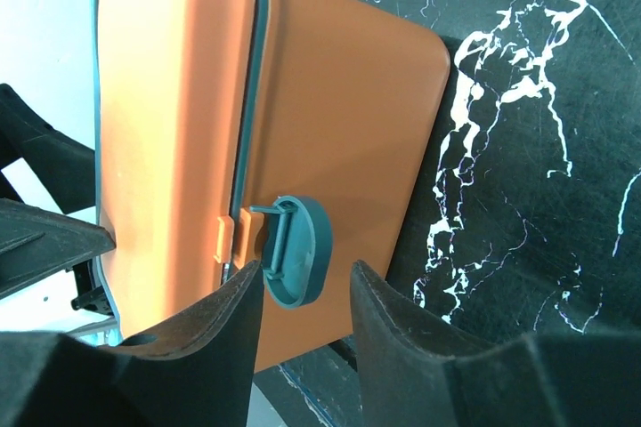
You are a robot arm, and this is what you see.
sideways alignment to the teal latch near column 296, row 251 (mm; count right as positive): -4
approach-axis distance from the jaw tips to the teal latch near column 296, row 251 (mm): 13
